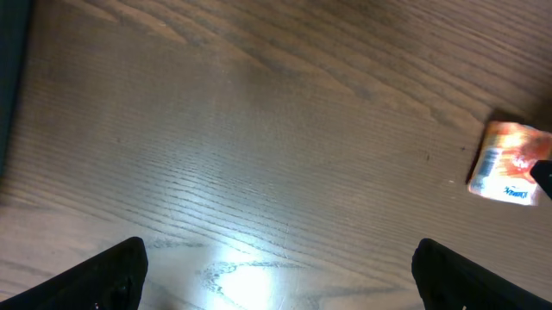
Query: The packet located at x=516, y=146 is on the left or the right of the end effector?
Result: right
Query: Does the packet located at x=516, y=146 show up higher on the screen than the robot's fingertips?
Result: yes
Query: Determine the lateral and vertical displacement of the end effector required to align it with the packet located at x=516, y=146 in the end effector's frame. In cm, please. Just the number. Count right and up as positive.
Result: [22.6, -3.6]
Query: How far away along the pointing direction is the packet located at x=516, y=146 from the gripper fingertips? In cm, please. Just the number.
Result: 16.9
